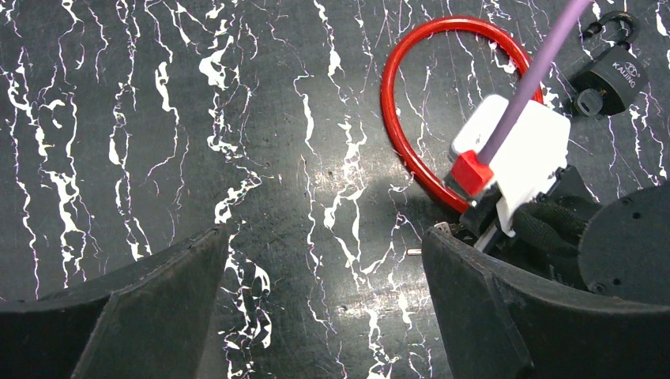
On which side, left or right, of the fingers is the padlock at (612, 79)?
right
